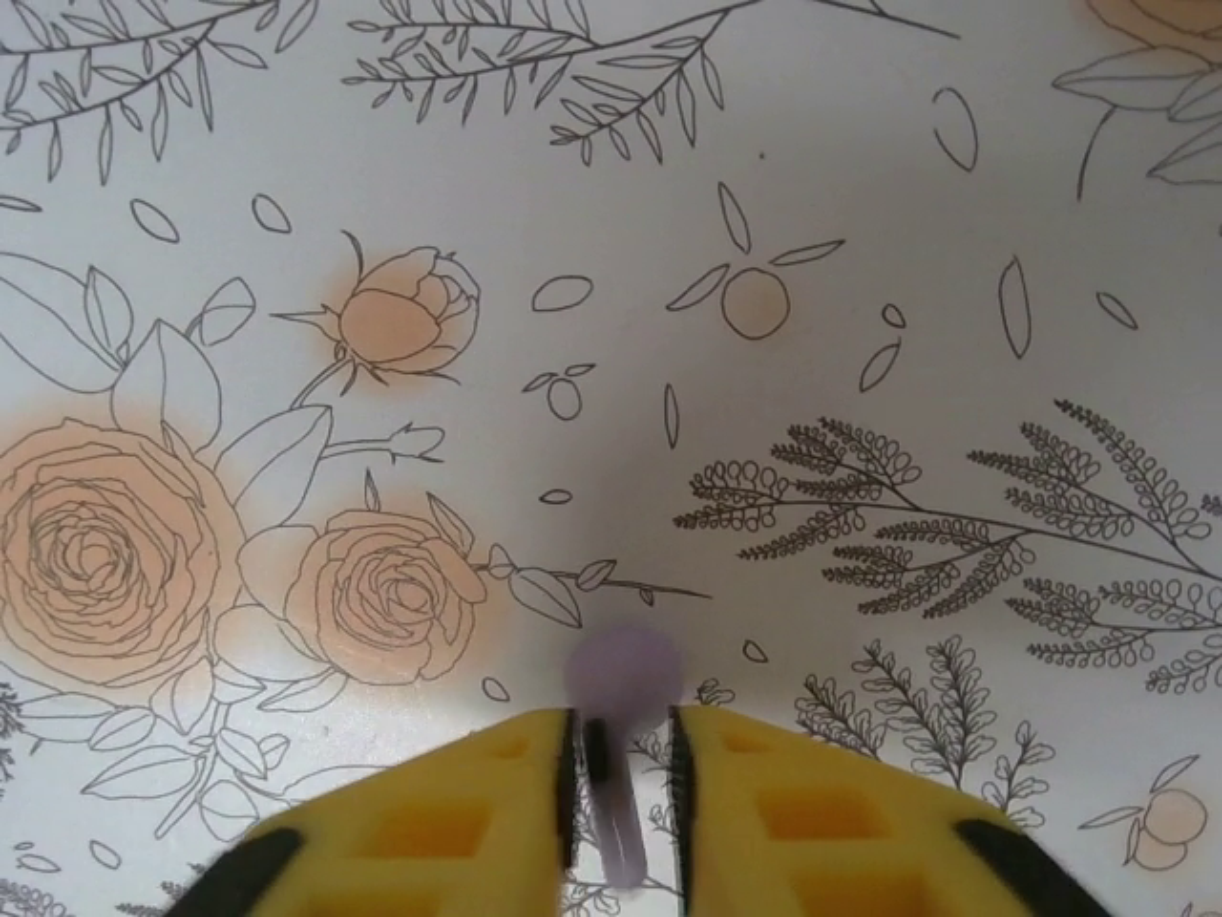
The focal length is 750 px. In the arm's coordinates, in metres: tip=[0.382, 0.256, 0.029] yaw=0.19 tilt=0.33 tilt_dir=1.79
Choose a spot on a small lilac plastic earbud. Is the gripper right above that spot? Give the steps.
Small lilac plastic earbud: pixel (625, 669)
Going straight down, the gripper lands at: (625, 693)
Gap right in the picture ≈ 0.000 m
Gap up in the picture ≈ 0.004 m
Picture right, in the arm's axes = (cos(yaw), sin(yaw)) = (cos(0.19), sin(0.19)) = (0.982, 0.189)
Picture up, in the arm's axes = (-sin(yaw), cos(yaw)) = (-0.189, 0.982)
Move = gap right * picture right + gap up * picture up = 0.000 * (0.982, 0.189) + 0.004 * (-0.189, 0.982) = (-0.001, 0.004) m
New position = tip + move = (0.382, 0.256) + (-0.001, 0.004) = (0.381, 0.260) m
Length of the move = sqrt((-0.001)^2 + 0.004^2) = 0.004 m
Lined up (within 0.02 m)? 0.004 < 0.02, so yes
